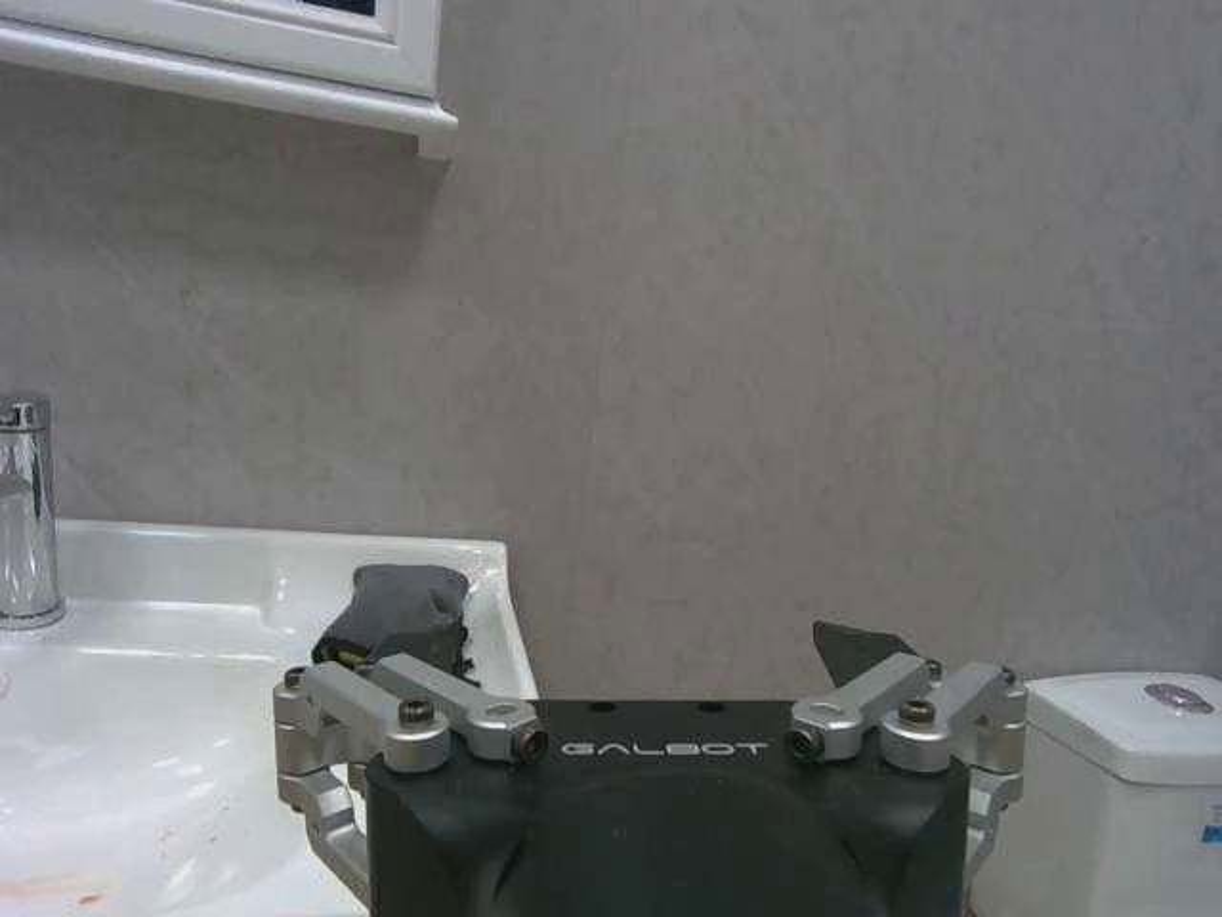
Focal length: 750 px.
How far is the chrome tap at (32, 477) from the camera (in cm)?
62.1
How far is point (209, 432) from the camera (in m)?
0.687
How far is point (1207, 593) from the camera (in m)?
0.995
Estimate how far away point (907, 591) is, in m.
0.893
